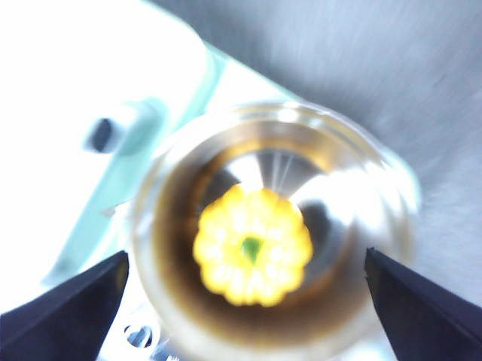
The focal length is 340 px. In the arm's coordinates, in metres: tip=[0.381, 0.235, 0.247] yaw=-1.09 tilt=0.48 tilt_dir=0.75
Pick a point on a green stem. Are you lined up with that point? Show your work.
Green stem: at (252, 246)
Going straight down, the gripper lands at: (267, 238)
Gap right in the image ≈ -0.009 m
Gap up in the image ≈ -0.005 m
Image right, in the arm's axes = (cos(yaw), sin(yaw)) = (cos(-1.09), sin(-1.09)) = (0.462, -0.887)
Image up, in the arm's axes = (-sin(yaw), cos(yaw)) = (0.887, 0.462)
Move = gap right · image right + gap up · image up = -0.009 · (0.462, -0.887) + (-0.005) · (0.887, 0.462) = (-0.009, 0.006) m
Target = tip + move = (0.381, 0.235) + (-0.009, 0.006) = (0.372, 0.241) m
Length of the move = √((-0.009)² + 0.006²) = 0.011 m
Lined up (within 0.02 m)? 0.011 < 0.02, so yes
